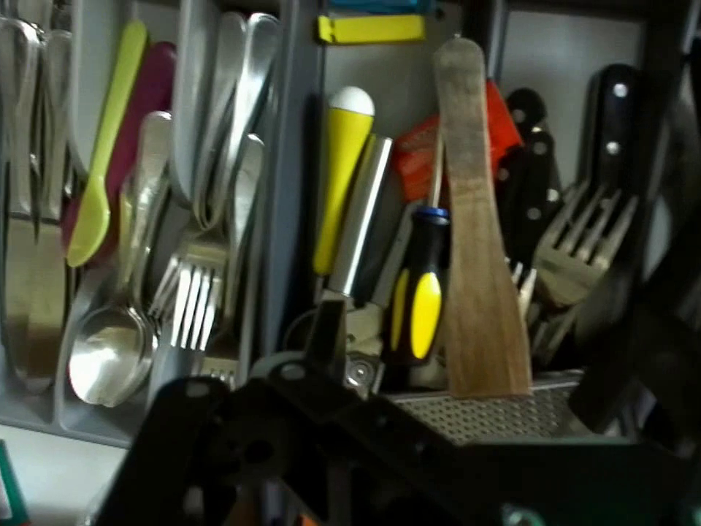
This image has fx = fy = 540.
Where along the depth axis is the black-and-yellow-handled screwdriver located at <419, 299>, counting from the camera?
30.8 centimetres
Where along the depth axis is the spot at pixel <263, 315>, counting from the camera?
33.5 centimetres
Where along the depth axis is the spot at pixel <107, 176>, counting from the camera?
35.3 centimetres
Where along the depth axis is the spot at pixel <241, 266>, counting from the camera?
35.6 centimetres
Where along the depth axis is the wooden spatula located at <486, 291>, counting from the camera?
31.0 centimetres
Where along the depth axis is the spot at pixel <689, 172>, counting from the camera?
31.6 centimetres
